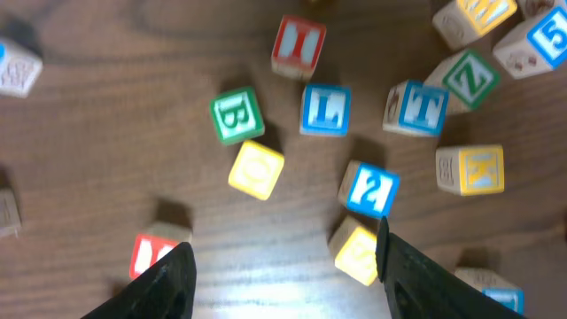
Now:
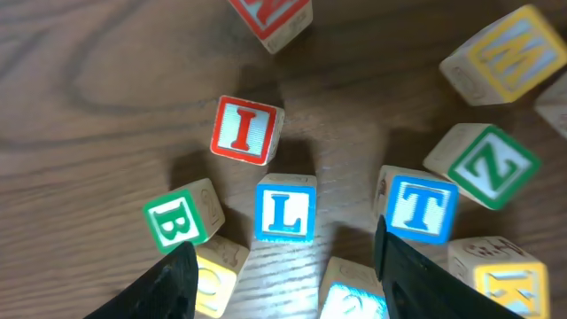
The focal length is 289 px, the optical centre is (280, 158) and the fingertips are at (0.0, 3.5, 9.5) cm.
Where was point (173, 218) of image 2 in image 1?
[235, 111]
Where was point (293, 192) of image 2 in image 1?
[333, 94]
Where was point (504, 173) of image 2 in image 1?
[478, 83]
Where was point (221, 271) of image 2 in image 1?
[270, 157]
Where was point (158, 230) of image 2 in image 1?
[220, 123]
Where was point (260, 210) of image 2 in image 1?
[306, 108]
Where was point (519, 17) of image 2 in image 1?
out of view
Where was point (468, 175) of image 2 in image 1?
[455, 84]
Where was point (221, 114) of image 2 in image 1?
[283, 31]
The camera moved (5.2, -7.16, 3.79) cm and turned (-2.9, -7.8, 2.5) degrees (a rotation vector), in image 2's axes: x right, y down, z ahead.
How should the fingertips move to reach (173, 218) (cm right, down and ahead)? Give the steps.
Same point in image 1: (235, 111)
Lens distortion: small
Without the rotation = (235, 111) rotated by (2.9, 7.8, -2.5) degrees = (272, 98)
Shift in y = 98 - 218 = -120 px
Pixels from centre = 98 - 158 = -60 px
Depth = (focal length × move down - pixels from centre × move ahead) / shift = (289 × (-7.16) - (-60) × 3.79) / (-120) = (-2069.24 - (-227.4)) / (-120) = -1841.84 / (-120) = 15.3 cm
Right of the camera = (x - centre x) × depth / focal length = (173 - 280) × 15.3 / 289 = -5.7 cm
Down from the camera = (y - centre y) × depth / focal length = (218 - 158) × 15.3 / 289 = 3.2 cm
From the fingertips = (right, down, depth) - fingertips = (-5.7, 3.2, 15.3) - (0.0, 3.5, 9.5) = (-5.7, -0.3, 5.8) cm
Would closing now pinch that exact spot? no
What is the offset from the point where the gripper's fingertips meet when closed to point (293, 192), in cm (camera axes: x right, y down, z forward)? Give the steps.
Same point in image 1: (333, 94)
Lens distortion: small
Without the rotation = (333, 94) rotated by (2.9, 7.8, -2.5) degrees = (373, 73)
Shift in y = 73 - 192 = -119 px
Pixels from centre = 73 - 158 = -85 px
Depth = (focal length × move down - pixels from centre × move ahead) / shift = (289 × (-7.16) - (-85) × 3.79) / (-119) = (-2069.24 - (-322.15)) / (-119) = -1747.09 / (-119) = 14.7 cm
Right of the camera = (x - centre x) × depth / focal length = (293 - 280) × 14.7 / 289 = 0.7 cm
Down from the camera = (y - centre y) × depth / focal length = (192 - 158) × 14.7 / 289 = 1.7 cm
From the fingertips = (right, down, depth) - fingertips = (0.7, 1.7, 14.7) - (0.0, 3.5, 9.5) = (0.7, -1.8, 5.2) cm
Would closing now pinch that exact spot? no
